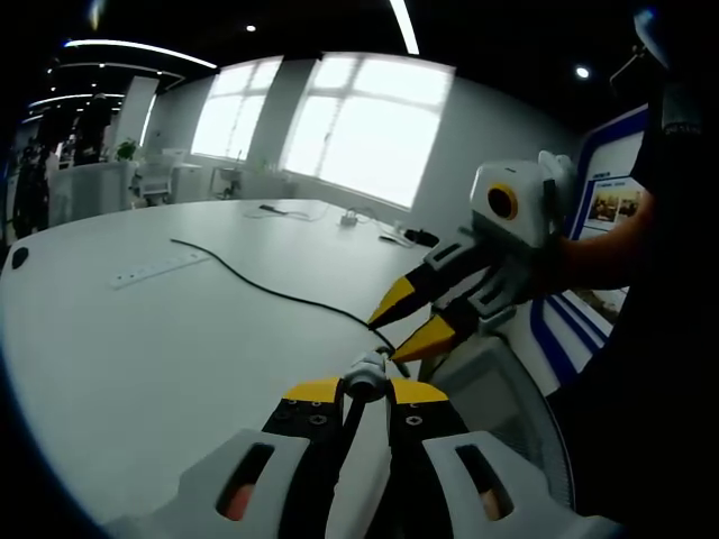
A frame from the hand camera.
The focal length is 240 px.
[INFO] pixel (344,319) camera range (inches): 20.0
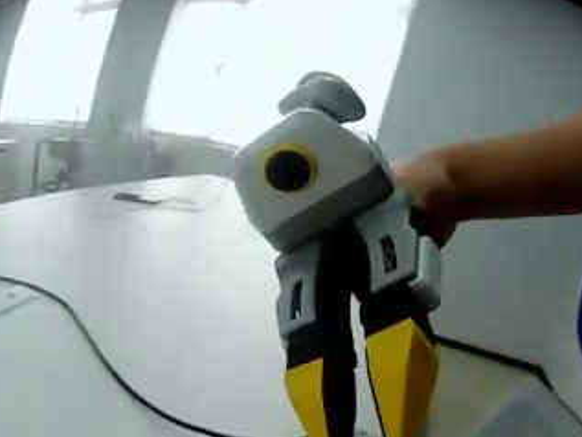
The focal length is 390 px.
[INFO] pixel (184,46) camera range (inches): 112.9
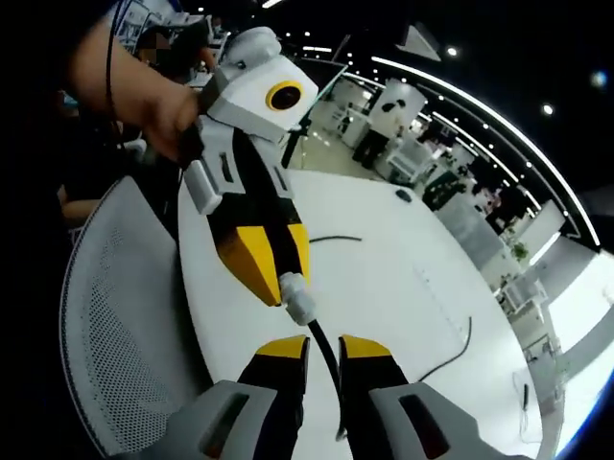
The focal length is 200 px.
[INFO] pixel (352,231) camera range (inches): 21.5
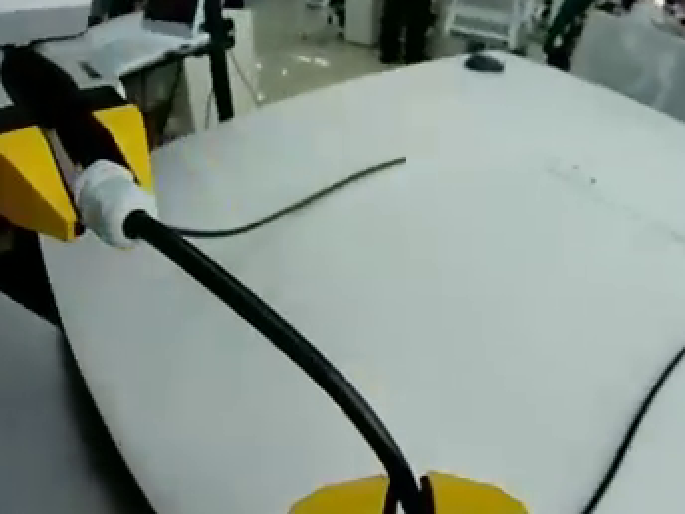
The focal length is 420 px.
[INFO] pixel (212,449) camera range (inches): 9.8
